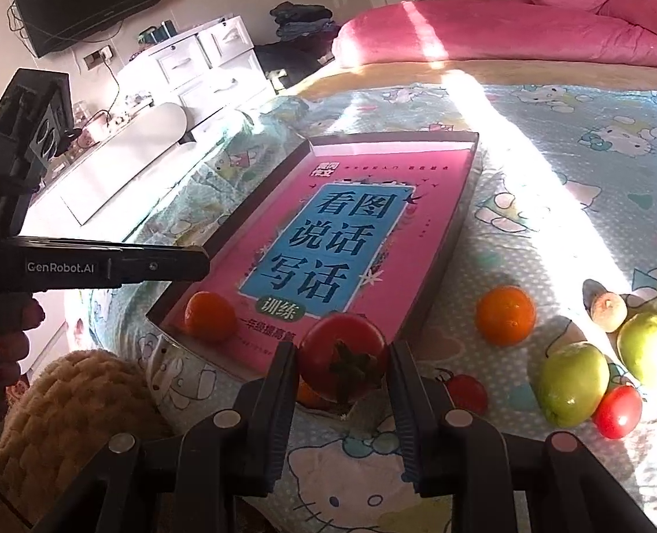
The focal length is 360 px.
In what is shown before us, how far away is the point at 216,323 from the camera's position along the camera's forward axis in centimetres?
26.4

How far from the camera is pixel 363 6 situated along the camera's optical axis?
2689 mm

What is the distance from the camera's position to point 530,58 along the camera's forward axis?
1.854ft

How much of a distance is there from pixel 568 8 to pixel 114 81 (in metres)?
1.674

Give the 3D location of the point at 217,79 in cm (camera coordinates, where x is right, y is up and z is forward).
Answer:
(-50.6, 83.6, 138.2)

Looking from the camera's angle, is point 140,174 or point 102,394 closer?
point 102,394

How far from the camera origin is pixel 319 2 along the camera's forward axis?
2.242 meters

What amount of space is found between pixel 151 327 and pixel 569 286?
380 mm

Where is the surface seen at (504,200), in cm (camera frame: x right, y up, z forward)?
(16.0, 6.0, 29.2)

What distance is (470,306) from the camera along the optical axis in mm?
231

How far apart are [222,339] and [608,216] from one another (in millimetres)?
341

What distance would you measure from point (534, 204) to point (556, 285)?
0.096 meters

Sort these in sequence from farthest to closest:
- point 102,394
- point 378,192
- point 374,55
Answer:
point 374,55
point 378,192
point 102,394

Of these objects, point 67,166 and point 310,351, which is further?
point 67,166

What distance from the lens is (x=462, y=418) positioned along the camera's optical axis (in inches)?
3.04

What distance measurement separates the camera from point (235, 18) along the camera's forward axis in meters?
1.338

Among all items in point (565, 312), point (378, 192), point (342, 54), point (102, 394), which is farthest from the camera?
point (342, 54)

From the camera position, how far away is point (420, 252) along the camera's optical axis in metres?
0.275

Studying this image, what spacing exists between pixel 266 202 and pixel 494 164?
25.8 centimetres

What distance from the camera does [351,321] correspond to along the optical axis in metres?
0.115

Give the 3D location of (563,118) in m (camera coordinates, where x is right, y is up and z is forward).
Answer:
(0.307, 0.195, 0.361)

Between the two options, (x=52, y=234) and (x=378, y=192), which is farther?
(x=52, y=234)

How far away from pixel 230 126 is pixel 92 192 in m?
0.705
